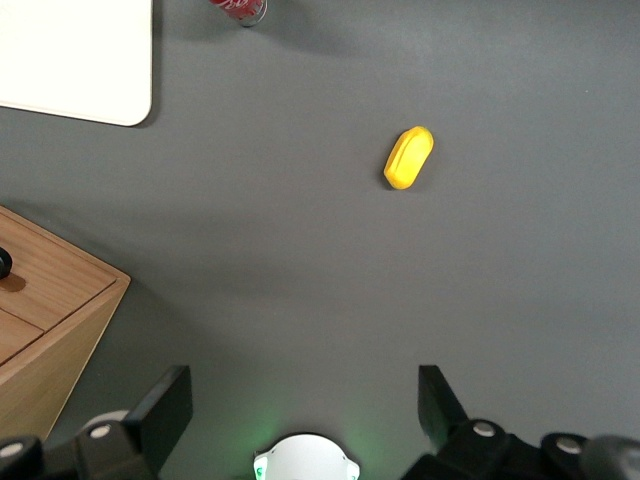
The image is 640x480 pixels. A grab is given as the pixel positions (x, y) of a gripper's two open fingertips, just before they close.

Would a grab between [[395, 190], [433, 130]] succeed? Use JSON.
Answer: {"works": true}

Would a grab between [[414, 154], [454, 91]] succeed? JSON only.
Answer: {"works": false, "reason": "finger_hits_object"}

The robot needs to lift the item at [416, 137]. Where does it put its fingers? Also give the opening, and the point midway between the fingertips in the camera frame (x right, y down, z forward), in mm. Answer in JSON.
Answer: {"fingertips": [[386, 128], [426, 176]], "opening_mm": 84, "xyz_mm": [108, -114, 502]}

